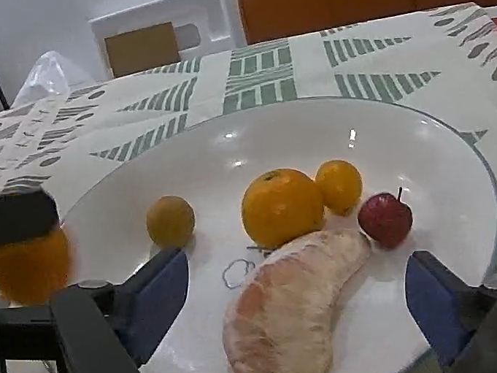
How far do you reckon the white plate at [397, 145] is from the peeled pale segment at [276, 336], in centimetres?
About 11.7cm.
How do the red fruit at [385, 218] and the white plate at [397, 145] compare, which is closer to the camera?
Pretty sure it's the red fruit.
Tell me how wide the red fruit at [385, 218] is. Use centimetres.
Probably around 2.3cm.
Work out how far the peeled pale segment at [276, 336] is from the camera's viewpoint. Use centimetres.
18.6cm from the camera.
